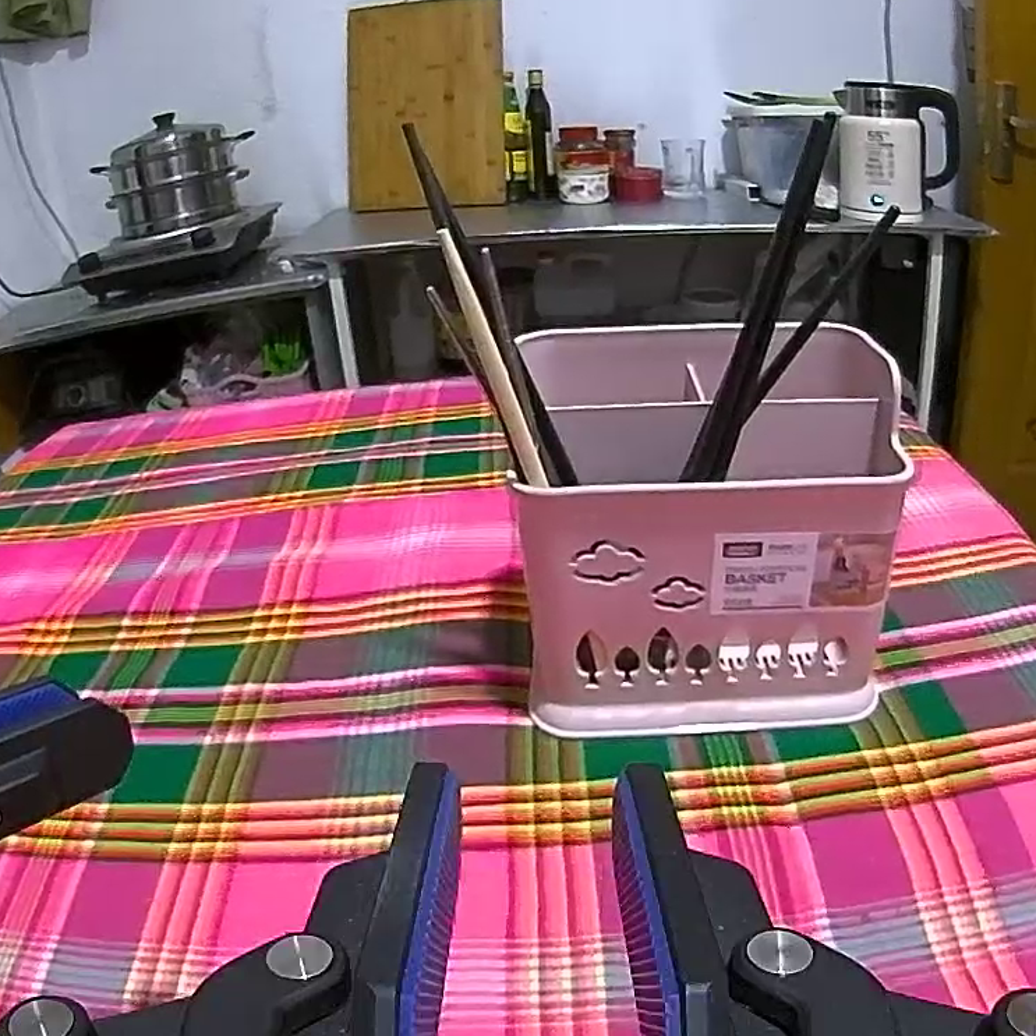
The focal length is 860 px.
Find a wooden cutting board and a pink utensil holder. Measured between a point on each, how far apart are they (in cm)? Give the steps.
Wooden cutting board: pixel (421, 60), depth ≈ 144.6 cm
Pink utensil holder: pixel (685, 607), depth ≈ 31.6 cm
Offset in the image plane ≈ 105.5 cm
Depth offset = 144.6 − 31.6 = 113.0 cm
Total distance = √(offset in the image plane² + depth offset²) = √(105.5² + 113.0²) = 154.6 cm
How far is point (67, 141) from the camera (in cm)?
151.6
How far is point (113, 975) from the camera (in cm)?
25.4
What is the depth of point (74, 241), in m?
1.612
